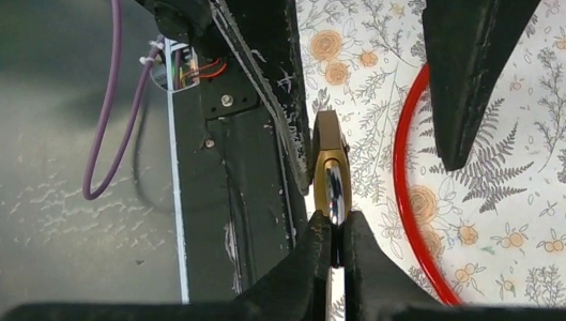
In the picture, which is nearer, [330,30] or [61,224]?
[330,30]

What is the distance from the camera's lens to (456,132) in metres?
0.155

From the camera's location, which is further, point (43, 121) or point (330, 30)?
point (43, 121)

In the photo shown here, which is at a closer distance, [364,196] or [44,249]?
[364,196]

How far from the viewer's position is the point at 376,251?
0.335 ft

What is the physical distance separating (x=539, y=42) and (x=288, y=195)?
1.012ft

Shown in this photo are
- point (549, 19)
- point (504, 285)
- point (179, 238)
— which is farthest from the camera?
point (179, 238)

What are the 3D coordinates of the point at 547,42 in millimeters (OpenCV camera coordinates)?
(272, -122, 446)

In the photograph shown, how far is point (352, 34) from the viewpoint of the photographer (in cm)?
52.8

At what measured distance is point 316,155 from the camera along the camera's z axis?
0.507 ft

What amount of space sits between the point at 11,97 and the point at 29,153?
99mm

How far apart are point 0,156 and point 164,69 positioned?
0.840 ft

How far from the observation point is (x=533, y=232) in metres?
0.405

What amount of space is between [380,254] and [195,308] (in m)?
0.072

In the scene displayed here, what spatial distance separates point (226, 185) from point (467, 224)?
26.1 cm

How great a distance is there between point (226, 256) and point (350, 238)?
1.343ft

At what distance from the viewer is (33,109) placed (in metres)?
0.667

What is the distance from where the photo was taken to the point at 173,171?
0.560m

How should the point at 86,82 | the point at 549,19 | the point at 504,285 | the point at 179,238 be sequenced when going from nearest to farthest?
the point at 504,285 < the point at 549,19 < the point at 179,238 < the point at 86,82

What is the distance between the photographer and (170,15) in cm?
46.3

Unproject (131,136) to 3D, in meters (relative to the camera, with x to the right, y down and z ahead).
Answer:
(-0.184, -0.029, 0.597)

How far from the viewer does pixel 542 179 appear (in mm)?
414

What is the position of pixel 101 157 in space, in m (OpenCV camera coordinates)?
(-0.222, -0.003, 0.604)
